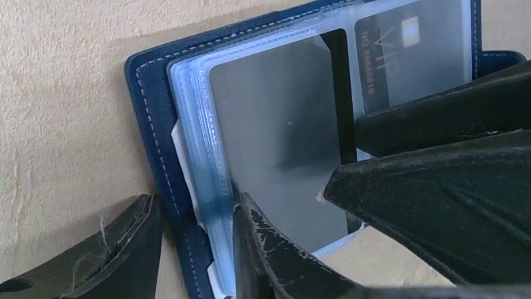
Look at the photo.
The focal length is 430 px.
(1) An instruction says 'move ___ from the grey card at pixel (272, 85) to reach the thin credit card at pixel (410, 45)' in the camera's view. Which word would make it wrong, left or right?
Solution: left
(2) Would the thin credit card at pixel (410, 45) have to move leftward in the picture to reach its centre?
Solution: yes
